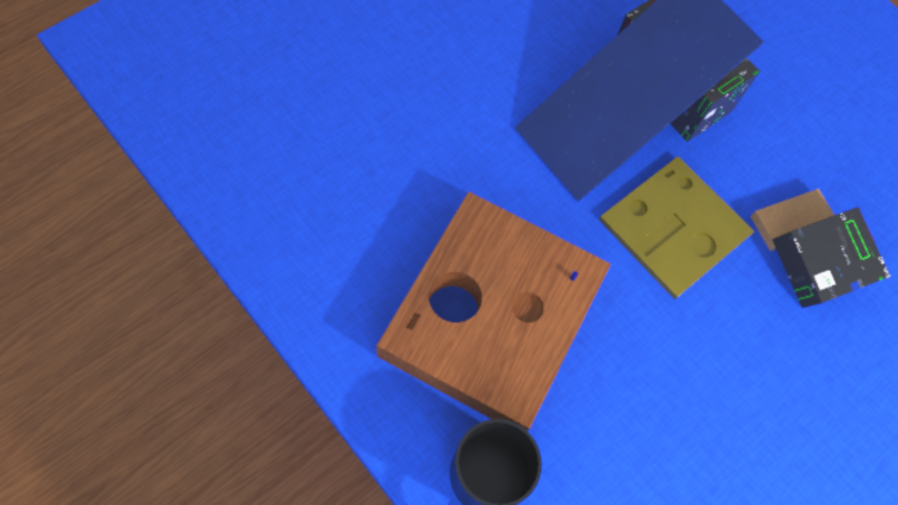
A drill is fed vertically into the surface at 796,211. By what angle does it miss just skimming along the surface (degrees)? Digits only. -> 90
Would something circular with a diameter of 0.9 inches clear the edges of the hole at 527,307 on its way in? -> yes
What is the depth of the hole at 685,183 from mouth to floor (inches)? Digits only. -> 0.2
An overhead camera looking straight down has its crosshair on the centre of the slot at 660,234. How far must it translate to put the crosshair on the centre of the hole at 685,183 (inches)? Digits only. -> 2.8
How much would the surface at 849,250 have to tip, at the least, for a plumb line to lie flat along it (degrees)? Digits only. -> 79
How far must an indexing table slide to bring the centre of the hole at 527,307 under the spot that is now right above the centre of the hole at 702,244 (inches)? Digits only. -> 8.4
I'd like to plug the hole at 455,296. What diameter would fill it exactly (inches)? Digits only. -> 2.1
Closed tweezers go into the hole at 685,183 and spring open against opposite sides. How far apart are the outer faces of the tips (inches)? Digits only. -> 0.6
